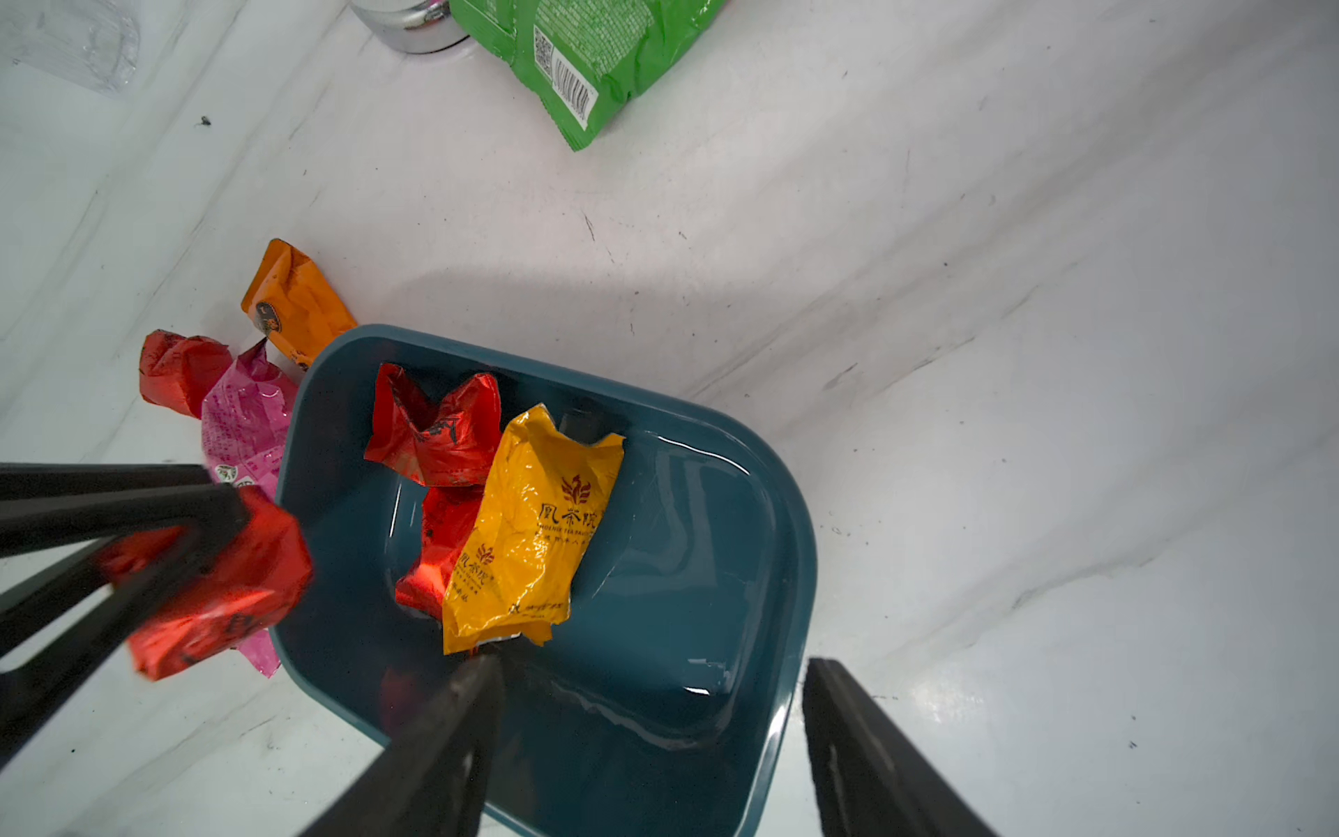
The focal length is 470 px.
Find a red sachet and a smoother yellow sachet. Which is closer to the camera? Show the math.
Red sachet: at (183, 364), depth ≈ 29.7 cm
Smoother yellow sachet: at (551, 478), depth ≈ 19.3 cm
Comparison: 19.3 < 29.7
Closer: smoother yellow sachet
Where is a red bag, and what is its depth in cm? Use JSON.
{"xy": [262, 594], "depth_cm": 16.0}
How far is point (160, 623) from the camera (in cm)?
14.5
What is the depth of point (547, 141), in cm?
25.9
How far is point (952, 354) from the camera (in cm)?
19.3
